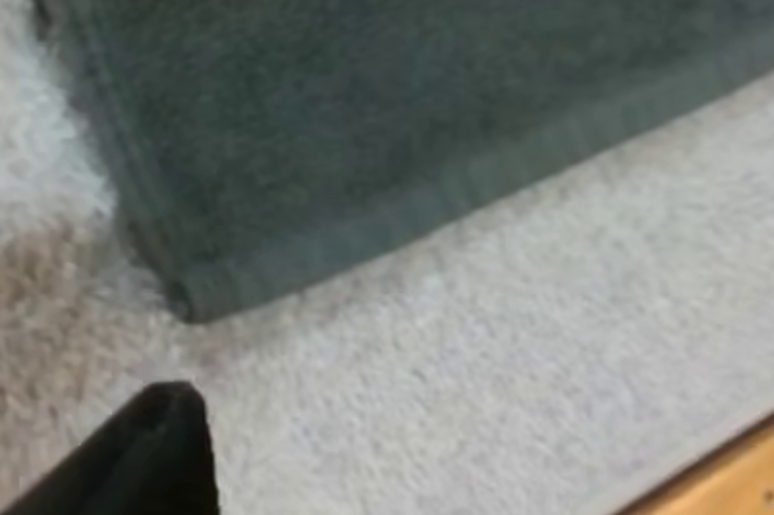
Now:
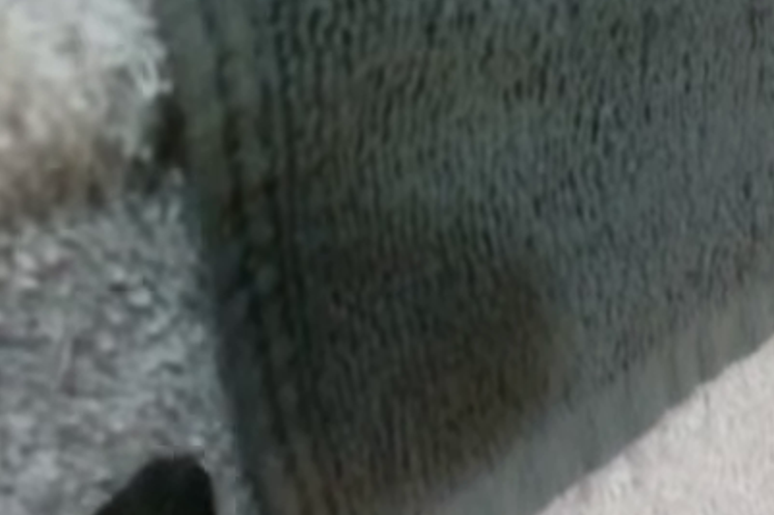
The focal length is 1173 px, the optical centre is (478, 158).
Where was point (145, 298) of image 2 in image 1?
[24, 77]
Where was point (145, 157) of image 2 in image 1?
out of view
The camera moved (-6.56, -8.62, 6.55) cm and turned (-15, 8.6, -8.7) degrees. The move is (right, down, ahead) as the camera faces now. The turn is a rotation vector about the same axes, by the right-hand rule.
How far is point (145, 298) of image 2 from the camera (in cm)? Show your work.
Match in image 1: (24, 77)
Lens distortion: small
Without the rotation = (24, 77) rotated by (15, -8.6, 8.7) degrees = (-186, -358)
Shift in y = -358 − 298 = -656 px
Pixels from centre = -358 − 158 = -516 px
Depth = (focal length × move down − pixels from centre × move ahead) ÷ shift = (1173 × (-8.62) − (-516) × 6.55) ÷ (-656) = (-10111.26 − (-3379.8)) ÷ (-656) = -6731.46 ÷ (-656) = 10.3 cm
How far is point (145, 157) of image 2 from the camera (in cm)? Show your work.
Match in image 1: out of view, so can't triangulate
Depth by eye ≈ 9.8 cm
